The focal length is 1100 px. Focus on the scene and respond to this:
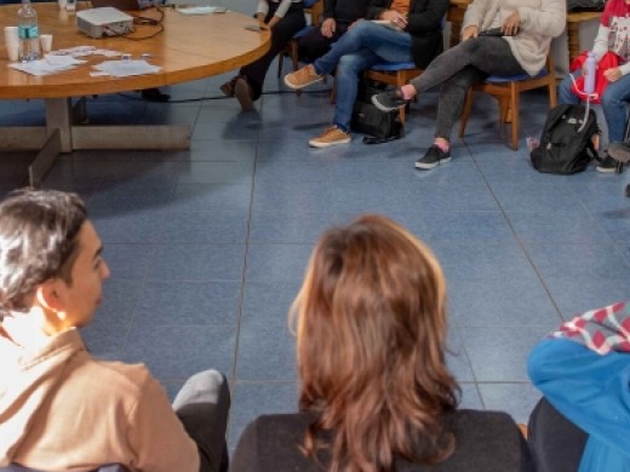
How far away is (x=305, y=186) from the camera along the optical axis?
201 inches

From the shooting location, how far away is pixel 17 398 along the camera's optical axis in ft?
5.24

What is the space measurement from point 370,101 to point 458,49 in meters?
0.56

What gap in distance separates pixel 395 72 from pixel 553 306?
232 centimetres

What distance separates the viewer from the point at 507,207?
16.0 feet

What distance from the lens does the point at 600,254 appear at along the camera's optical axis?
172 inches

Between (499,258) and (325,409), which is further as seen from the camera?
(499,258)

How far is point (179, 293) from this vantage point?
3.94 m

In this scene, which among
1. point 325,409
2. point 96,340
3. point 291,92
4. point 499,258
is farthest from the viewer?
point 291,92

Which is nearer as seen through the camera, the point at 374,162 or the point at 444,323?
the point at 444,323

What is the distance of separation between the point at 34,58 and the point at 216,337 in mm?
2052

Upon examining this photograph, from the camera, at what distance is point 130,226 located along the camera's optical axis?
15.0 ft

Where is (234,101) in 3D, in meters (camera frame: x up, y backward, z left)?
(0.82, -6.61, 0.49)

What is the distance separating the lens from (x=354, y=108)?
5.93m

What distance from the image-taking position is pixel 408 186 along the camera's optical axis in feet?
16.9

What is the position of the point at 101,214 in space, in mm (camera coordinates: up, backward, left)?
(93, -4724, 932)

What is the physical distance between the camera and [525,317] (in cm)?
380

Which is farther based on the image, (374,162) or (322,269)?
(374,162)

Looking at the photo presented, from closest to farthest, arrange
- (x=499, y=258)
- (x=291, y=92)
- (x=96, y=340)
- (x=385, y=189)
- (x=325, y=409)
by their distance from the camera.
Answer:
1. (x=325, y=409)
2. (x=96, y=340)
3. (x=499, y=258)
4. (x=385, y=189)
5. (x=291, y=92)

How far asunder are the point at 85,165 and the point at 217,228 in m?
1.15

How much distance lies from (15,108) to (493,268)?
338 cm

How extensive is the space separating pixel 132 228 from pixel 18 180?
0.91 metres

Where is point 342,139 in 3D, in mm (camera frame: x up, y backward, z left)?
(508, -5755, -141)
